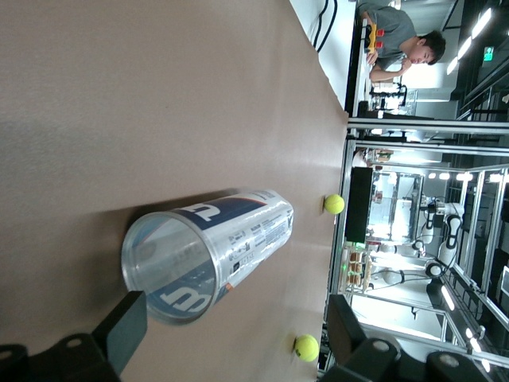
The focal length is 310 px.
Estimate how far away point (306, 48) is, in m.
0.62
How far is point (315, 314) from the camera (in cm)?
118.1
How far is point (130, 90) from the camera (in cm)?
20.6
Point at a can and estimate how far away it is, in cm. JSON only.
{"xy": [186, 255], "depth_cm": 24.3}
